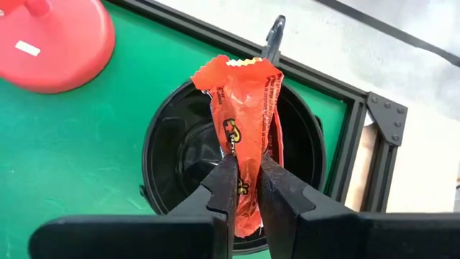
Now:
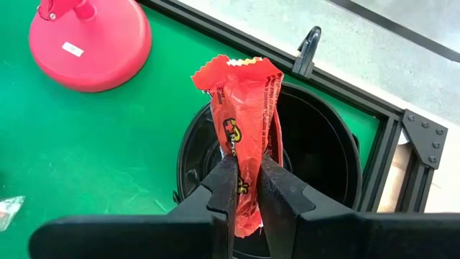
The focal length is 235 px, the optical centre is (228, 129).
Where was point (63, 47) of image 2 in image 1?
[16, 46]
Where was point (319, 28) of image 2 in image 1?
[283, 17]
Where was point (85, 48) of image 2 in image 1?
[42, 47]
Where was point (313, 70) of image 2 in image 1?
[281, 59]
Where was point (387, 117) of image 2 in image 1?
[353, 101]
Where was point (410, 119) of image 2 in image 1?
[374, 100]
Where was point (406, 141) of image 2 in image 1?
[371, 122]
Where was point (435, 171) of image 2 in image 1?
[398, 148]
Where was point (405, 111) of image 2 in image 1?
[369, 94]
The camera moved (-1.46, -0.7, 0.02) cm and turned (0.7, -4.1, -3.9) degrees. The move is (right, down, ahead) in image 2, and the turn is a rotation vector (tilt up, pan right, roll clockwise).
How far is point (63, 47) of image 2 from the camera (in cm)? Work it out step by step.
Same point in image 1: (16, 46)
Lens distortion: small
Without the rotation = (16, 46) rotated by (-0.7, 4.1, 3.9) degrees = (51, 41)
Shift in x = 51 - 63 = -12 px
Pixels from centre = 51 - 228 = -177 px
Depth = (focal length × move right - pixels from centre × move ahead) / shift = (235 × (-1.46) - (-177) × 0.02) / (-12) = (-343.1 - (-3.54)) / (-12) = -339.56 / (-12) = 28.3 cm
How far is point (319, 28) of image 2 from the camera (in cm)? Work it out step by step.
Same point in image 1: (283, 17)
Lens distortion: small
Without the rotation = (283, 17) rotated by (-0.7, 4.1, 3.9) degrees = (308, 23)
Shift in x = 308 - 319 = -11 px
Pixels from centre = 308 - 228 = 80 px
Depth = (focal length × move right - pixels from centre × move ahead) / shift = (235 × (-1.46) - 80 × 0.02) / (-11) = (-343.1 - 1.6) / (-11) = -344.7 / (-11) = 31.3 cm
